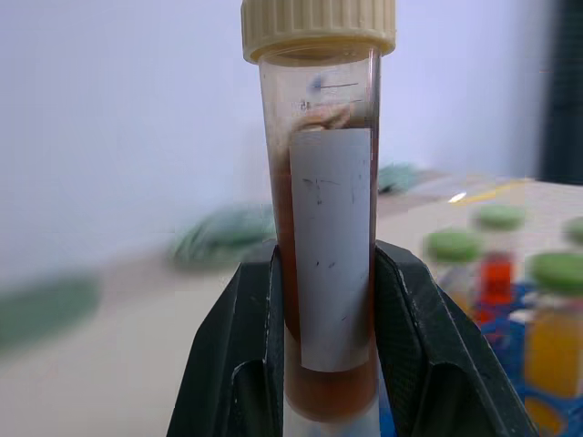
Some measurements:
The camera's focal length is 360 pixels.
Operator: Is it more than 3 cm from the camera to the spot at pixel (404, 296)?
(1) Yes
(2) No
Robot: 1
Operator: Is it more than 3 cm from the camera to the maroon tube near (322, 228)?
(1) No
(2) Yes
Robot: 2
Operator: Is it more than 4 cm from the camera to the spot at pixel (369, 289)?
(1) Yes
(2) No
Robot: 1
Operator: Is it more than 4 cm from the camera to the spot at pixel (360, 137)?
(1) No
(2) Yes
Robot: 2
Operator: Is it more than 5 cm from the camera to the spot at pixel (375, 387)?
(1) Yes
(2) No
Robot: 1
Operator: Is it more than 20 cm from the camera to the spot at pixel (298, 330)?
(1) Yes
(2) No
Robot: 2
